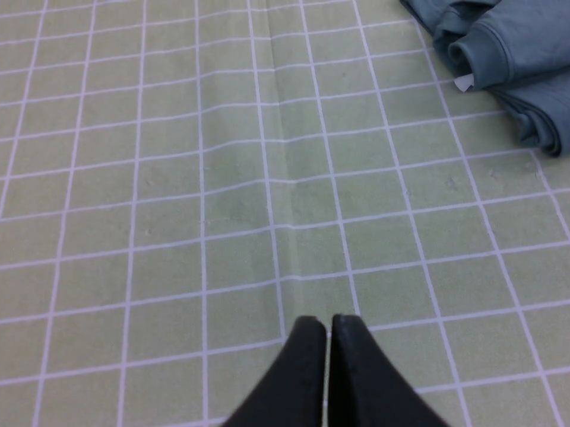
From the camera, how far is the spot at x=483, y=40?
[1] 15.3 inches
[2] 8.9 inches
1
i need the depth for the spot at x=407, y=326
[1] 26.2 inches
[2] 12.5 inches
2
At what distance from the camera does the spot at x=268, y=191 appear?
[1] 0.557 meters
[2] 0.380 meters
2
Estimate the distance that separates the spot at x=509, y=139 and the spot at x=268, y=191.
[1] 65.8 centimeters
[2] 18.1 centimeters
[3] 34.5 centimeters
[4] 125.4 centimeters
2
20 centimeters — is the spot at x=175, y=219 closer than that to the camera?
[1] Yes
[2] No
2
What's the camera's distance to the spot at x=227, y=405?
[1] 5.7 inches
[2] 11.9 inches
2
